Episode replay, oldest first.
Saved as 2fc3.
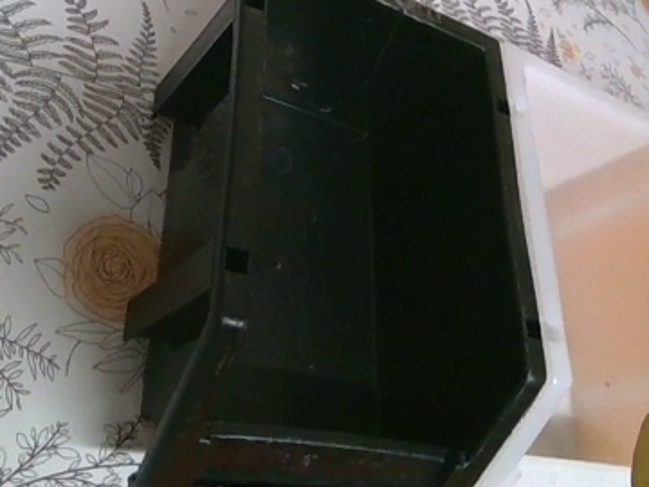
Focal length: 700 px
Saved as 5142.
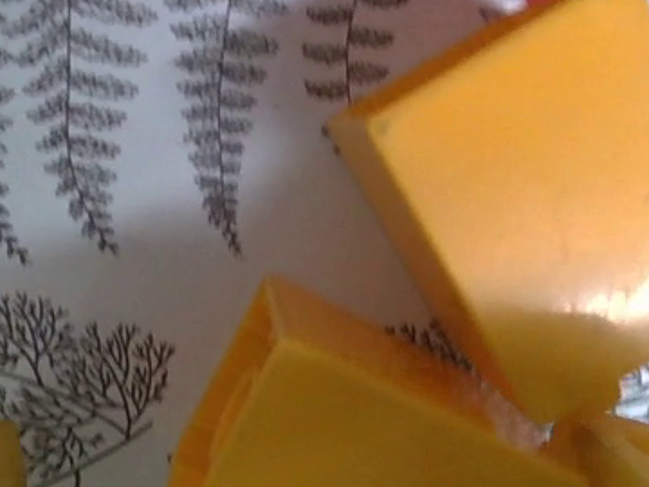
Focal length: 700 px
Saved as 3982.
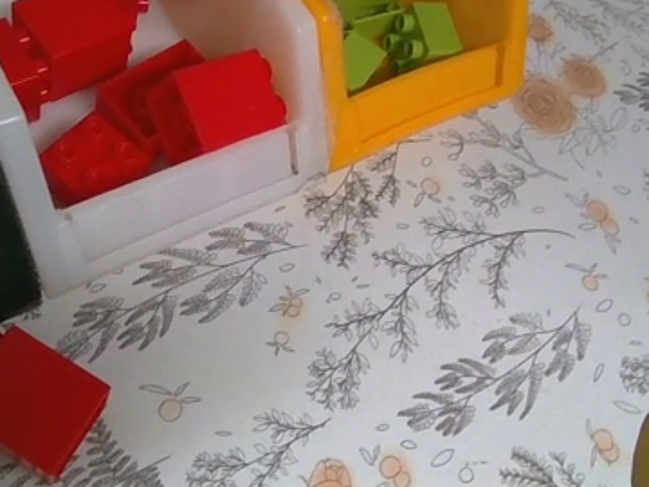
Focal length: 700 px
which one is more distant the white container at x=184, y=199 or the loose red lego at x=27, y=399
The white container

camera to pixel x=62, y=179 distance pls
25.6 cm

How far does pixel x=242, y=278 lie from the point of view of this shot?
28.9 cm

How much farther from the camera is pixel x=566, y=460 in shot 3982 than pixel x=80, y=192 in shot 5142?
20.8 cm

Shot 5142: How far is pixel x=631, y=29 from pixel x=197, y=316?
6.7 cm

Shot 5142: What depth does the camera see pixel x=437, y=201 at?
7.3 cm

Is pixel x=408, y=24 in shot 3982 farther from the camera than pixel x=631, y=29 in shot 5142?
Yes

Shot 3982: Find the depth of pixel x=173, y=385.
26.3 cm

